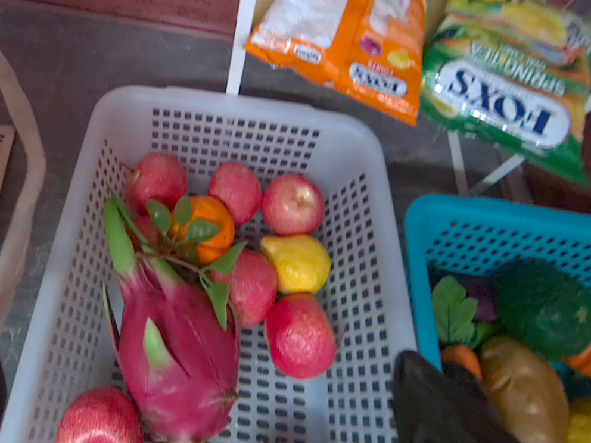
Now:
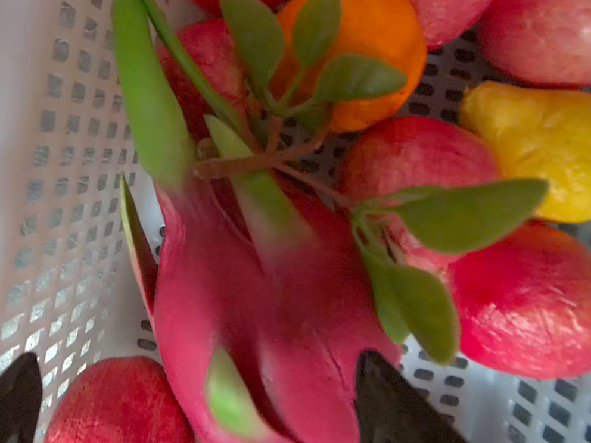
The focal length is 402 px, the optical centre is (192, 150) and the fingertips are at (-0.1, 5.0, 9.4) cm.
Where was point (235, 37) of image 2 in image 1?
[152, 217]
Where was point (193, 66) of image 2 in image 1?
[136, 228]
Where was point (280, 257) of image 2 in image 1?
[173, 291]
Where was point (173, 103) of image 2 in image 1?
[128, 240]
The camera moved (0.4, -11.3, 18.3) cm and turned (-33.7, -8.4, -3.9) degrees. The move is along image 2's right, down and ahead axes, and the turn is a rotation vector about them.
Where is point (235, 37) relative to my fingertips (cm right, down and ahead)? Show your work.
Same point in image 1: (152, 217)
Lens distortion: small, but non-square pixels can throw off triangulation
Depth by eye ≈ 13.8 cm
Right of the camera ≈ 1.5 cm
Down from the camera ≈ -3.6 cm
Offset = (right, down, depth) - fingertips = (1.5, -3.6, 13.8) - (-0.1, 5.0, 9.4) = (1.6, -8.6, 4.4) cm
Would closing now pinch that exact spot? no
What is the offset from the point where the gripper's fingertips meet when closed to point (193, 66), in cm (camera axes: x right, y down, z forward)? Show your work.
Same point in image 1: (136, 228)
Lens distortion: small, but non-square pixels can throw off triangulation
Depth by eye ≈ 13.0 cm
Right of the camera ≈ 0.0 cm
Down from the camera ≈ -2.5 cm
Offset = (right, down, depth) - fingertips = (0.0, -2.5, 13.0) - (-0.1, 5.0, 9.4) = (0.1, -7.5, 3.6) cm
Would closing now pinch that exact spot? no
